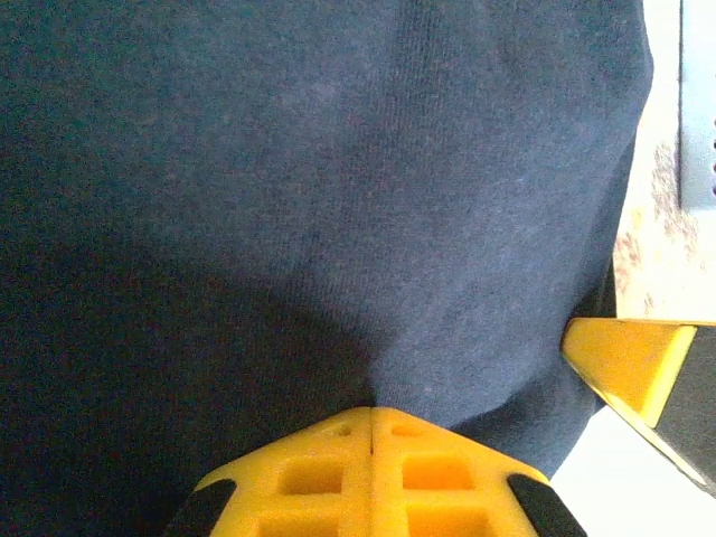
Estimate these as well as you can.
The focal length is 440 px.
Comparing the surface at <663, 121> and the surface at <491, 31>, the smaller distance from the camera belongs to the surface at <491, 31>.
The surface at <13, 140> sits 58 millimeters from the camera.
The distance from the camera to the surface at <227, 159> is 74 millimeters.
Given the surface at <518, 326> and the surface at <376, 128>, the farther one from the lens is the surface at <518, 326>.
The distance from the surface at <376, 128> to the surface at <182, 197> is 41 millimeters.
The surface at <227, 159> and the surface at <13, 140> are 29 millimeters apart.
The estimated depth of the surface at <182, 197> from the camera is 71 millimeters.
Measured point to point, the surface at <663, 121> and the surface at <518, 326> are 230 millimeters apart.
